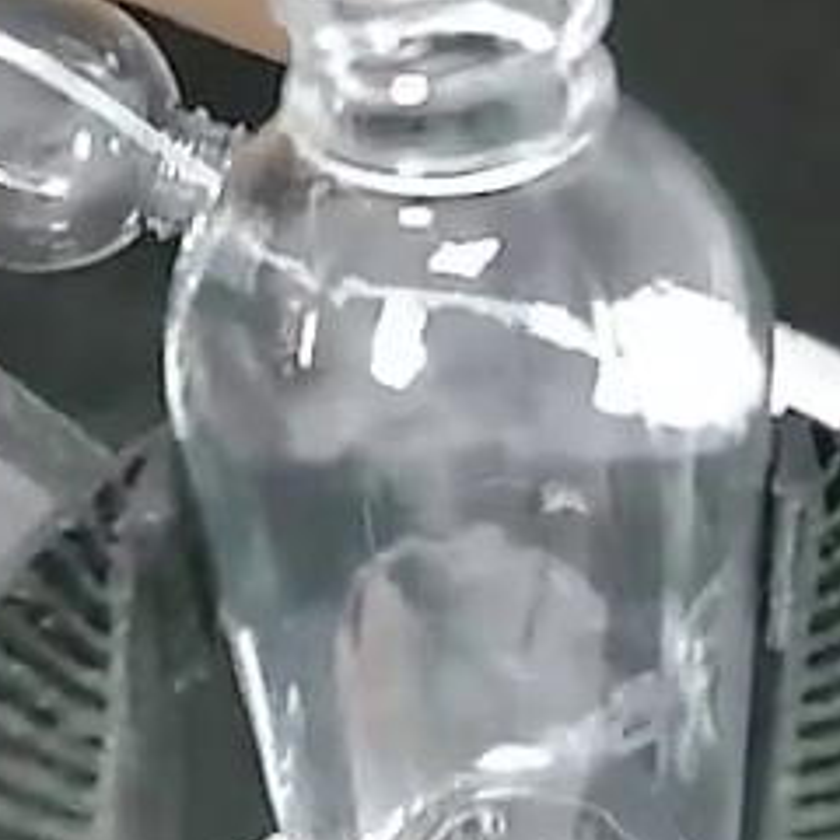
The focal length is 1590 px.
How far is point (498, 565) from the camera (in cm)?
11.3
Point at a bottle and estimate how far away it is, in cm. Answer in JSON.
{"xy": [467, 309], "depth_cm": 10.8}
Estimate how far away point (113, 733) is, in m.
0.101
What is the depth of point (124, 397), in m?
0.248
